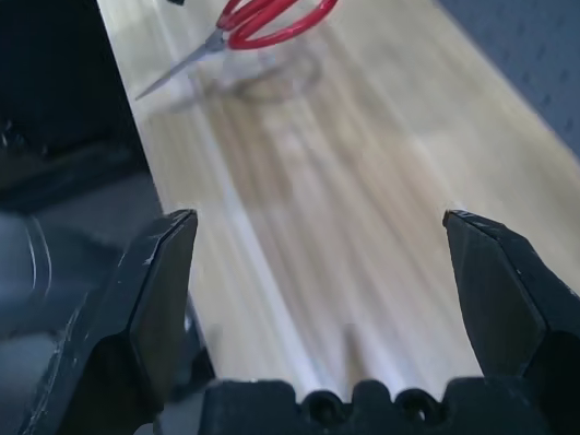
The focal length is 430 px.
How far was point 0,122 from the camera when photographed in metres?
1.09

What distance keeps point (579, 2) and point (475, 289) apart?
0.25 metres

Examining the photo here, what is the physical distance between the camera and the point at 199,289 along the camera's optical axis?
27.9 centimetres

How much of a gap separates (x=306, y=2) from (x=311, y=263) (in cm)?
25.7

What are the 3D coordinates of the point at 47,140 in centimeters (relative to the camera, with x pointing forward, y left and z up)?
(97.3, 55.3, 17.6)

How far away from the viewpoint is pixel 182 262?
0.373 ft

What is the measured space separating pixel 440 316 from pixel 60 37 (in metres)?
0.84

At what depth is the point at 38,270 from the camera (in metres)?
0.33

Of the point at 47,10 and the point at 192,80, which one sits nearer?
the point at 192,80

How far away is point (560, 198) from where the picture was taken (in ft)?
0.96

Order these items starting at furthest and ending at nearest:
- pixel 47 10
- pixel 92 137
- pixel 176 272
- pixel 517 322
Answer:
pixel 92 137
pixel 47 10
pixel 176 272
pixel 517 322

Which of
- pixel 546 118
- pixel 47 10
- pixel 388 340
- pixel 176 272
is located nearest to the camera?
pixel 176 272

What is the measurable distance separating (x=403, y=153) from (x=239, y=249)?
0.14 metres

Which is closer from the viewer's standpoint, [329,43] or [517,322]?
[517,322]

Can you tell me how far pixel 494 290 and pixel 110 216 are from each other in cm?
98.1

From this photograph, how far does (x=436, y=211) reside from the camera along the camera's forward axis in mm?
296

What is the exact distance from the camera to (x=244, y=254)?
289 millimetres

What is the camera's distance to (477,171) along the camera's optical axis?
1.008ft

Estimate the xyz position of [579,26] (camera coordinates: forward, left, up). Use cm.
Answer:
(26.7, -18.3, 12.0)

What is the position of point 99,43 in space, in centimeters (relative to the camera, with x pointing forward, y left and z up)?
(82.9, 37.3, 34.2)

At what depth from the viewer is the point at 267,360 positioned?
0.26 m

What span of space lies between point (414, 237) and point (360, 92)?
0.431 feet
